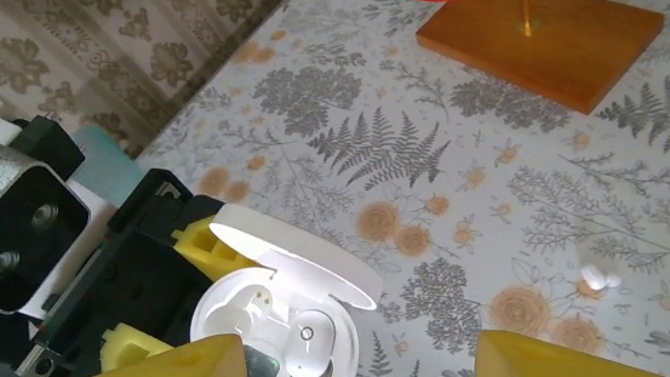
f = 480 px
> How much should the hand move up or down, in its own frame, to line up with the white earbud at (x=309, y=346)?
0.038 meters down
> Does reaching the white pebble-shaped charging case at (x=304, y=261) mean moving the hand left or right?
Left
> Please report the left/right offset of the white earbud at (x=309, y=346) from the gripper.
0.015 meters to the left
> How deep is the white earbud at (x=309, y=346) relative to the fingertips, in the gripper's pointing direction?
0.041 meters
